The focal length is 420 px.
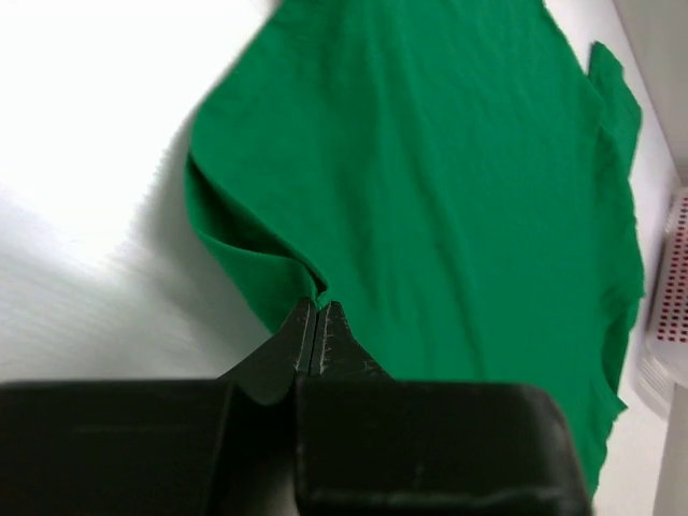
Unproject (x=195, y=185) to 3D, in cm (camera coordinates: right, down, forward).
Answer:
(-6.5, -3.5, 19.5)

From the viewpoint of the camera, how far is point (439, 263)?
1.003ft

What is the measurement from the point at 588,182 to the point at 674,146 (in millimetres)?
316

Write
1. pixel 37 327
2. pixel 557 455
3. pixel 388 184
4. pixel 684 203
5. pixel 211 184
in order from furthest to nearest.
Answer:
1. pixel 684 203
2. pixel 388 184
3. pixel 211 184
4. pixel 37 327
5. pixel 557 455

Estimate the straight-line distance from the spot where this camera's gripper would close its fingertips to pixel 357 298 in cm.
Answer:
11.0

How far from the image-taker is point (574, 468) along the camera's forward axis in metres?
0.030

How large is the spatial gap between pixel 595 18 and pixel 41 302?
1.907 ft

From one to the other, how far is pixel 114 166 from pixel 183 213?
0.034 metres

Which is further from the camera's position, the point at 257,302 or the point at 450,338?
the point at 450,338

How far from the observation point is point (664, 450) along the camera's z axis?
0.703 m

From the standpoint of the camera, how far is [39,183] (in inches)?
6.33

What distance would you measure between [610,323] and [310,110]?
47.6 centimetres

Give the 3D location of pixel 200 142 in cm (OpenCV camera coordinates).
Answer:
(-6.3, -5.6, 19.7)

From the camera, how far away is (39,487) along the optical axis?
29 millimetres

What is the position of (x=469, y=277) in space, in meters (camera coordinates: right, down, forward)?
(0.103, 0.012, 0.324)

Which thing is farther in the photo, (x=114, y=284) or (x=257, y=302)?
(x=257, y=302)

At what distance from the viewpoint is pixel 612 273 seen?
509 millimetres

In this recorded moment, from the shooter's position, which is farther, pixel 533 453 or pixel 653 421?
pixel 653 421

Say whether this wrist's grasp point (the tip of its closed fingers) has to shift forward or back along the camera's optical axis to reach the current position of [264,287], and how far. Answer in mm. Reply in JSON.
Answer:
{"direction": "forward", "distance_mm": 49}

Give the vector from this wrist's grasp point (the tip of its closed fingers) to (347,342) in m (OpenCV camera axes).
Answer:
(0.008, 0.002, -0.049)

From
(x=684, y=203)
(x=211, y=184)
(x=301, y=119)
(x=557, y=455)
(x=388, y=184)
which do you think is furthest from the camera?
(x=684, y=203)

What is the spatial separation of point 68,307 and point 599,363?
21.33 inches

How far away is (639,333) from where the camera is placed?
0.596 m

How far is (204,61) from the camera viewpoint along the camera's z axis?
199 mm

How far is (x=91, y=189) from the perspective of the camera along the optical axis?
0.172 metres

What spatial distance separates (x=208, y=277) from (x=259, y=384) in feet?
0.455

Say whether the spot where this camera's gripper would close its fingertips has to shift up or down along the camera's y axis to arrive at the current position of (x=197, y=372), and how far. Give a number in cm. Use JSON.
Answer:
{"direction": "down", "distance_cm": 3.6}
